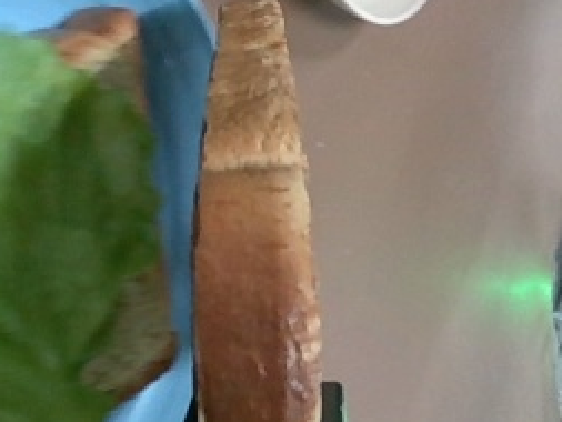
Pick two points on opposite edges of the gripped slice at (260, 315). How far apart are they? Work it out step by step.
Actual span ≈ 1.8 cm
Edges: (194, 317), (318, 314)
Span in pixels = √((318 − 194)² + (317 − 314)²) = 124 px
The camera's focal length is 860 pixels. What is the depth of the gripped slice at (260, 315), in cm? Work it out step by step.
Depth = focal length × actual span ÷ span in pixels = 860 × 1.8 ÷ 124 = 12.5 cm
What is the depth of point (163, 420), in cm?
29.0
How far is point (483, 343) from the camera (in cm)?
66.3
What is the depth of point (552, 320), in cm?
86.8
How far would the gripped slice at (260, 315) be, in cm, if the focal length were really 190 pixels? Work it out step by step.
Depth = focal length × actual span ÷ span in pixels = 190 × 1.8 ÷ 124 = 2.8 cm
